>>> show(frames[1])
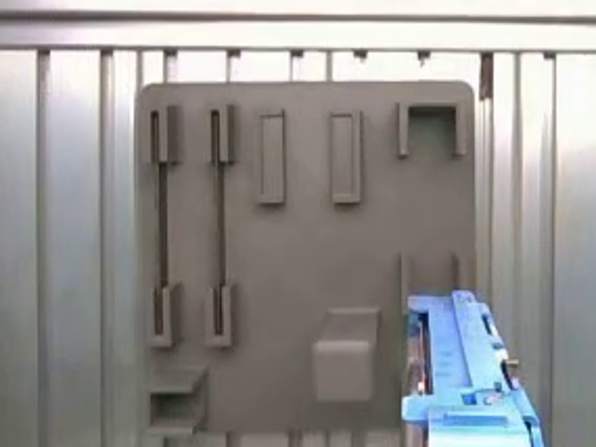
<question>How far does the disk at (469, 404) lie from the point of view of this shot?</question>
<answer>I'd estimate 15.5 cm.</answer>
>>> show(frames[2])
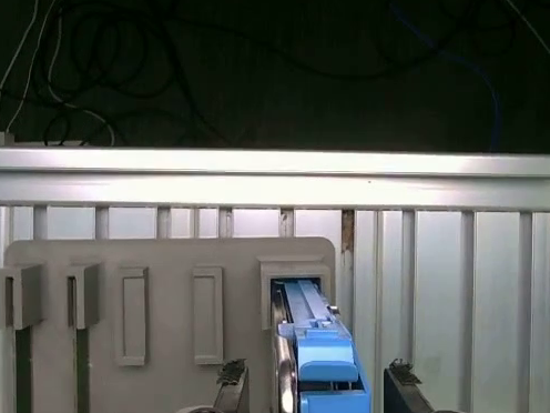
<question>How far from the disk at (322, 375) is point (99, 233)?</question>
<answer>20.2 cm or so.</answer>
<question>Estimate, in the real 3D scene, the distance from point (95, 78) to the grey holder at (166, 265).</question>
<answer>~99.0 cm</answer>
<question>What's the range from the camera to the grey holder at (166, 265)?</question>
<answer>The camera is 27.5 cm from the grey holder at (166, 265).</answer>
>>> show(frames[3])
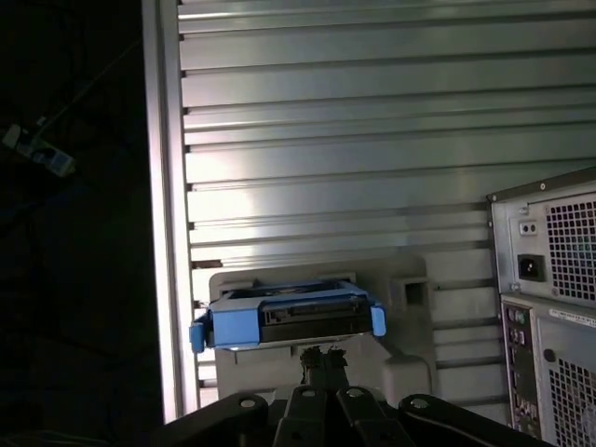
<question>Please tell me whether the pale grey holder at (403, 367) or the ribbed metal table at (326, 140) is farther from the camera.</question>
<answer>Probably the ribbed metal table.</answer>
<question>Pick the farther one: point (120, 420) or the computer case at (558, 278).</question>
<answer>My answer is point (120, 420).</answer>
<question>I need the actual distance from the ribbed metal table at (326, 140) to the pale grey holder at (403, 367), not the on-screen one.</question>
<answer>23.7 cm or so.</answer>
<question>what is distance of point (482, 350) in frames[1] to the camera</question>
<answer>19.8 cm from the camera.</answer>
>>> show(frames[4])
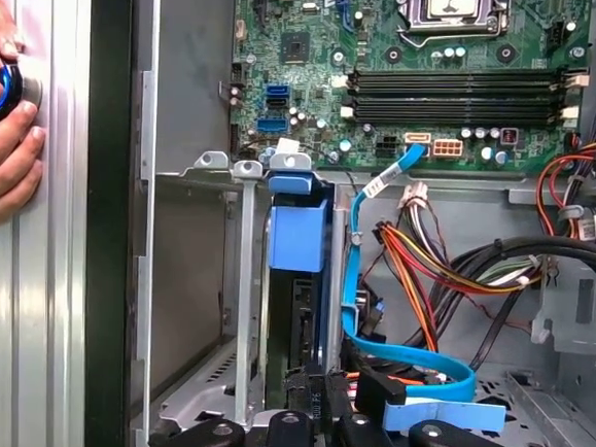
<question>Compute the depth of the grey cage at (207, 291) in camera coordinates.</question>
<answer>Somewhere near 29.6 cm.</answer>
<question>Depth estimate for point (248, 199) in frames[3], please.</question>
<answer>Depth: 37.8 cm.</answer>
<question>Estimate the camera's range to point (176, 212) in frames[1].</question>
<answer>The depth is 52.7 cm.</answer>
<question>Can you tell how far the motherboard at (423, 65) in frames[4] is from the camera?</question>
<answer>29.4 cm, roughly.</answer>
